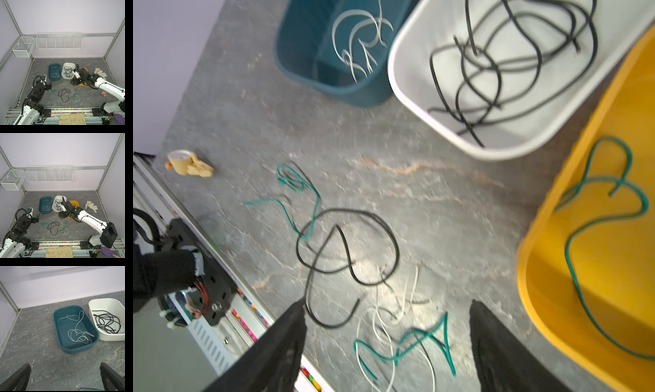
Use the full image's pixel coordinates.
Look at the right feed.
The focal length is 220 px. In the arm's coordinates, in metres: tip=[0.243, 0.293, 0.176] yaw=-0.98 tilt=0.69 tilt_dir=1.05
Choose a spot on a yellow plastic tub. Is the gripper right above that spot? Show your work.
Yellow plastic tub: pixel (646, 264)
Where the gripper would land: (434, 256)
Gap right in the image ≈ 0.176 m
Gap up in the image ≈ 0.001 m
Image right, in the arm's axes = (cos(yaw), sin(yaw)) = (cos(-0.98), sin(-0.98)) = (0.557, -0.830)
Image up, in the arm's axes = (-sin(yaw), cos(yaw)) = (0.830, 0.557)
Move = gap right · image right + gap up · image up = 0.176 · (0.557, -0.830) + 0.001 · (0.830, 0.557) = (0.099, -0.146) m
Target = tip + move = (0.243, 0.293) + (0.099, -0.146) = (0.342, 0.147) m
Distance to move = √(0.099² + (-0.146)²) = 0.176 m
Lined up (within 0.02 m)? 0.176 ≥ 0.02, so no
